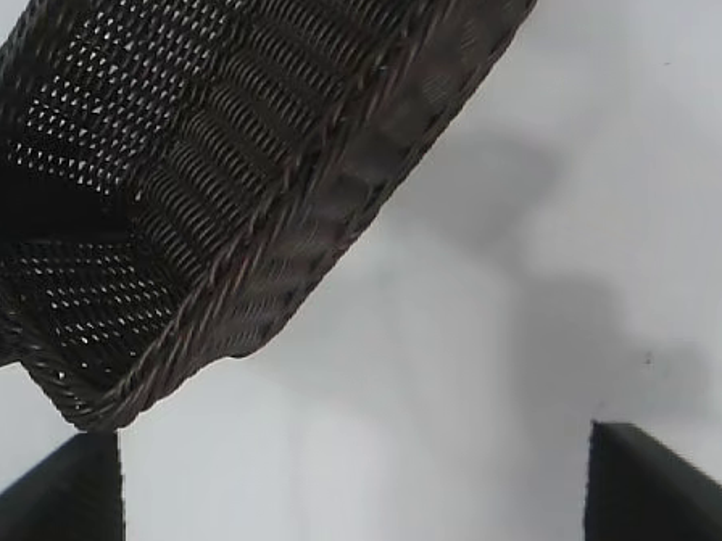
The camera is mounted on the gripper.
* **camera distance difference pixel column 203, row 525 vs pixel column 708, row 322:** 0.103 m
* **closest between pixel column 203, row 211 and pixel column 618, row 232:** pixel column 618, row 232
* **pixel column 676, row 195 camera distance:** 0.301 m
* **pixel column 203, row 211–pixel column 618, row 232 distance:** 0.198 m
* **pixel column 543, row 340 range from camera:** 0.315 m
